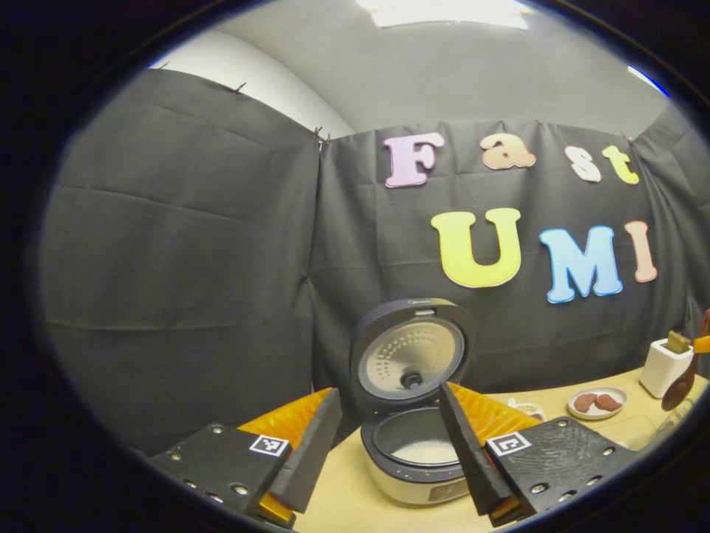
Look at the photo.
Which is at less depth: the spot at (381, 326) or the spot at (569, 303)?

spot at (381, 326)

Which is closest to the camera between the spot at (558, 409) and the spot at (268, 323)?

spot at (558, 409)

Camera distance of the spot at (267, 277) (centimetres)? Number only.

88.8

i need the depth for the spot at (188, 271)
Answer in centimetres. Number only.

61.3

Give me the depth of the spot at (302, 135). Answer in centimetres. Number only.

118.1

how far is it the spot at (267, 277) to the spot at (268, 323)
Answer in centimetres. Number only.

20.1

